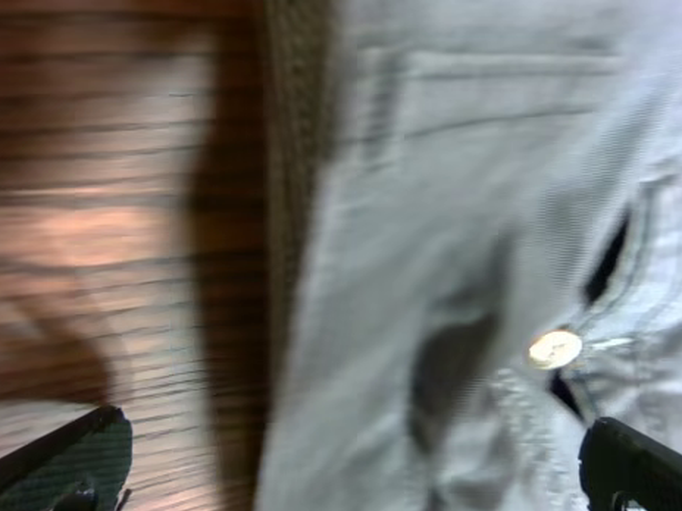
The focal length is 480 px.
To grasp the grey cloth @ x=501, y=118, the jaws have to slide right.
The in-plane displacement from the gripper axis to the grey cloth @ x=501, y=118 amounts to 1.2 inches right and 2.2 inches up.
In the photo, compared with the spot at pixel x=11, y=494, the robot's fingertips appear higher.
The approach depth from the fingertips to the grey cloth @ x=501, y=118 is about 1.4 inches.
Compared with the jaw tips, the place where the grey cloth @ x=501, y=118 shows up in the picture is higher.
